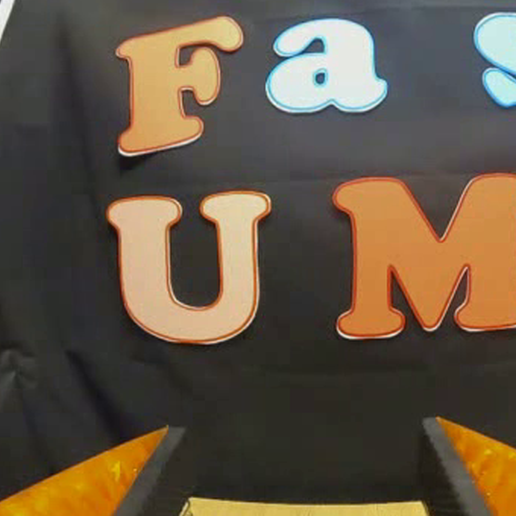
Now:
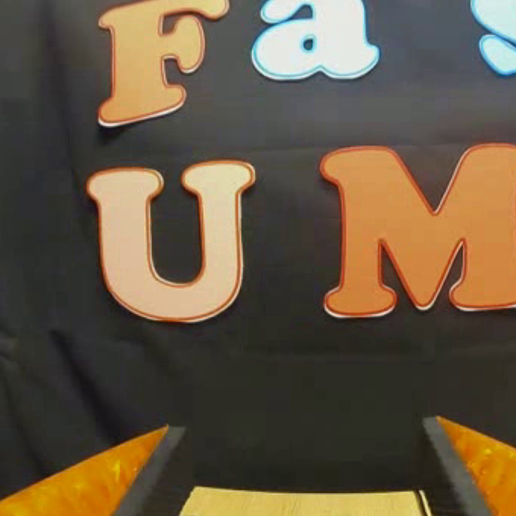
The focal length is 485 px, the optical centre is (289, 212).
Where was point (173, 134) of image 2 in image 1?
[191, 164]
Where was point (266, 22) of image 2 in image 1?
[279, 55]
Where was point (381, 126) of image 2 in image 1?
[390, 157]
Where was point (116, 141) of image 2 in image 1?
[135, 170]
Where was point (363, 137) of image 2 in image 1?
[373, 168]
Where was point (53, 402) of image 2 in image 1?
[71, 421]
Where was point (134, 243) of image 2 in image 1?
[153, 269]
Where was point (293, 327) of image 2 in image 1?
[307, 348]
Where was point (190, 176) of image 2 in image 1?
[208, 206]
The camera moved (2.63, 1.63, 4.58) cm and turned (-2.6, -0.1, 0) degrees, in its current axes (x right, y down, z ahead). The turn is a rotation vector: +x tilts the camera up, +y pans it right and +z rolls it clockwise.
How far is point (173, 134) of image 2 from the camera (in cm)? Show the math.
In image 1: (191, 164)
Lens distortion: too large to triangulate
Depth ≈ 89.1 cm
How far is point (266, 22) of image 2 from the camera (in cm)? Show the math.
In image 1: (279, 55)
Lens distortion: too large to triangulate
Depth ≈ 89.2 cm
